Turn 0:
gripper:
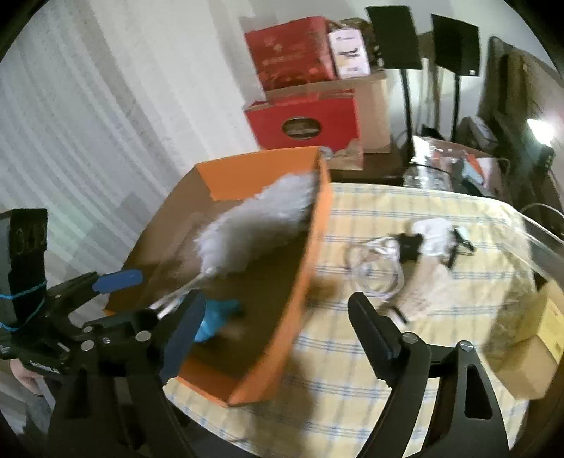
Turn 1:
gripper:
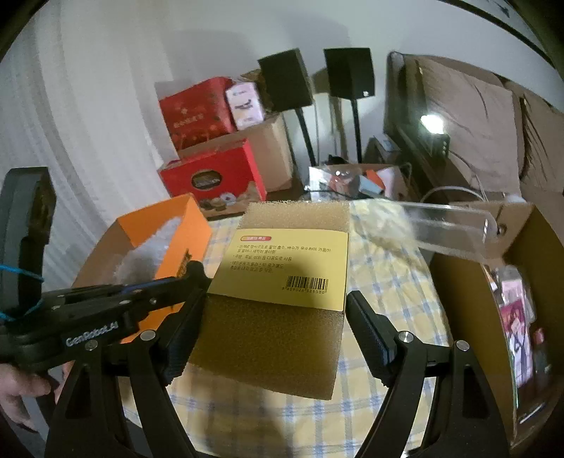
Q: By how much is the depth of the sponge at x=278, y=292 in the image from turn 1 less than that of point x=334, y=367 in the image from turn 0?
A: 3.5 inches
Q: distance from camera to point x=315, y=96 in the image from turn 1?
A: 34.3 inches
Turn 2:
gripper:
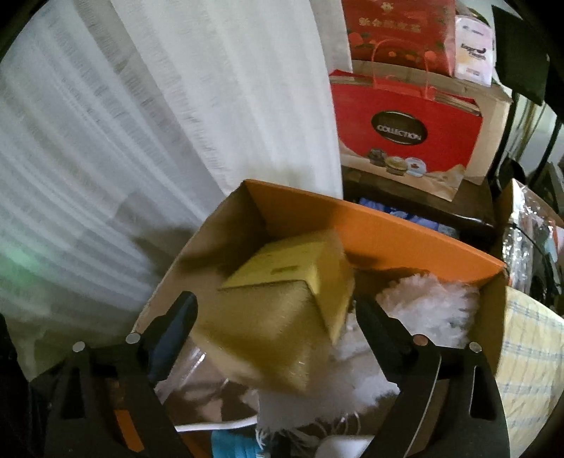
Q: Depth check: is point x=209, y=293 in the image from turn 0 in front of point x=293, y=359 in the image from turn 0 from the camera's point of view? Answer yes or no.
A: No
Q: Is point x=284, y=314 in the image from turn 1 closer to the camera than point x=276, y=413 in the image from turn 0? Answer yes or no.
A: Yes
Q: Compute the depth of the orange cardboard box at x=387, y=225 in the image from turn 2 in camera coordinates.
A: 5.3 inches
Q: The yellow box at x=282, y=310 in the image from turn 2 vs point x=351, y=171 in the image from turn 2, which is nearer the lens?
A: The yellow box at x=282, y=310 in the image from turn 2
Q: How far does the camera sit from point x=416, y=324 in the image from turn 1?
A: 7.8 inches
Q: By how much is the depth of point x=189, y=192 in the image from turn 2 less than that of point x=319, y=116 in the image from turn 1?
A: 26.4 inches
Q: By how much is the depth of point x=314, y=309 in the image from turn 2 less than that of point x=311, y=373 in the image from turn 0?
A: 3.0 inches
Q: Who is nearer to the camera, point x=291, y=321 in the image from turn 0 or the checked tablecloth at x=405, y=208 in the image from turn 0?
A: Point x=291, y=321 in the image from turn 0
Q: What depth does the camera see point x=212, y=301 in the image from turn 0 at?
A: 9.9 inches
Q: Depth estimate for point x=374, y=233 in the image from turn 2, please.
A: 5.8 inches
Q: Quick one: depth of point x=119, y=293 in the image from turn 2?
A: 13.6 inches
